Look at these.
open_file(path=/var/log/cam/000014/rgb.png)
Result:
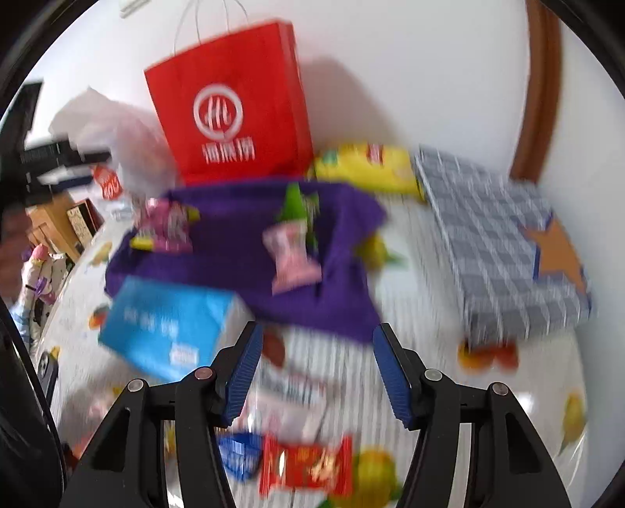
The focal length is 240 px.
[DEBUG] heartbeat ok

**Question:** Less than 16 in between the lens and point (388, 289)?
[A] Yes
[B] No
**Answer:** A

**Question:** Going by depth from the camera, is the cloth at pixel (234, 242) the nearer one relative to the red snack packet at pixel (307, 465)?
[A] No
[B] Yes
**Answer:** A

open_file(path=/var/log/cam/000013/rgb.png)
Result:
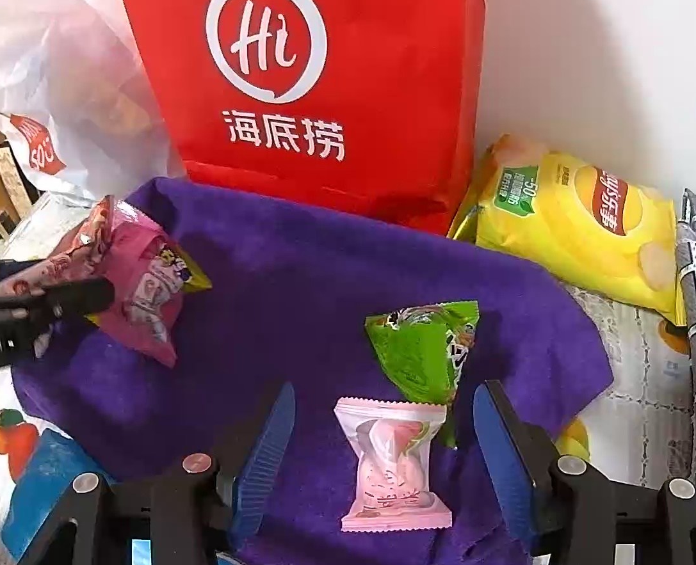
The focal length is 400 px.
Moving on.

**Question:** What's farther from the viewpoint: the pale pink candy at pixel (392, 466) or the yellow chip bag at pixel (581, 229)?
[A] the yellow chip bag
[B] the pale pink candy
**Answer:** A

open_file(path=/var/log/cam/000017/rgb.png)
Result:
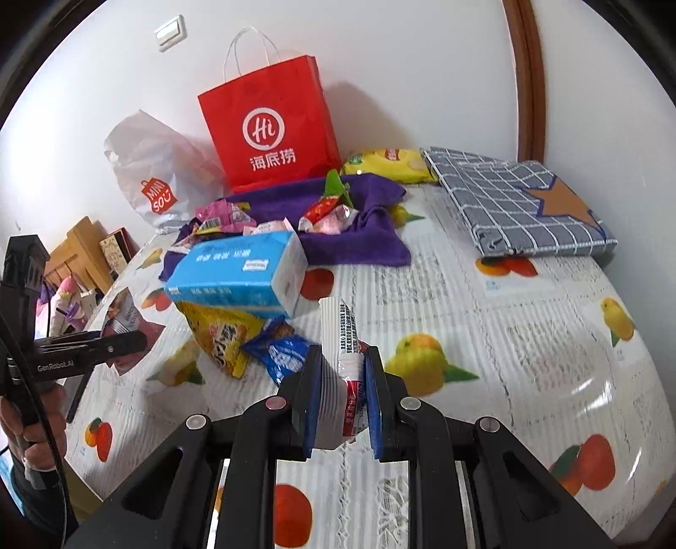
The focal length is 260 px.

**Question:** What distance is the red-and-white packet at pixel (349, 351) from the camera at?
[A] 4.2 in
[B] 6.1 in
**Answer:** A

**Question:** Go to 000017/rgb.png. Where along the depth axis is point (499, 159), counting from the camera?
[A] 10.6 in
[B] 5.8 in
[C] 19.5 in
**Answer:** C

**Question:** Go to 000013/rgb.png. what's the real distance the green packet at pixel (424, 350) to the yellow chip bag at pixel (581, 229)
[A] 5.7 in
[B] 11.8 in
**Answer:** A

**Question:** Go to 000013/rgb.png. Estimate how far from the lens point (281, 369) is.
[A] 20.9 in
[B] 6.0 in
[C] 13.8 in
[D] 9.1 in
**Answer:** D

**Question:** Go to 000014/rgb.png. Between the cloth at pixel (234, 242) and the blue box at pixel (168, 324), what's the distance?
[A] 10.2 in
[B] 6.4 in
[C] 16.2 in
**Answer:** B

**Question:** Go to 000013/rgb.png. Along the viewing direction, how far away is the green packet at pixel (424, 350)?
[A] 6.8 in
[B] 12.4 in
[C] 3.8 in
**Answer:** A

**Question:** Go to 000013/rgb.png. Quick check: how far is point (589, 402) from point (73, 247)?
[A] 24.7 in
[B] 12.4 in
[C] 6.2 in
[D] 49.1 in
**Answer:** B

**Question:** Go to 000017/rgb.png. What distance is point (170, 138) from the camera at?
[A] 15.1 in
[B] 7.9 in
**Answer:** A

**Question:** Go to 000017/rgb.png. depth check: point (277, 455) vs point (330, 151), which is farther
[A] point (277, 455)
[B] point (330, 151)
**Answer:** B

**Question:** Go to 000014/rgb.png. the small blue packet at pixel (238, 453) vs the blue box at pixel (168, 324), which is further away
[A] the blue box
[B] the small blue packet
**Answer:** A

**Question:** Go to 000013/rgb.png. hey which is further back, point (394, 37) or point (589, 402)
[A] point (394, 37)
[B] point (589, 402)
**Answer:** B

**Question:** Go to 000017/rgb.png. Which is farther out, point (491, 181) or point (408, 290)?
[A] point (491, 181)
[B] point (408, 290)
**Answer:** A

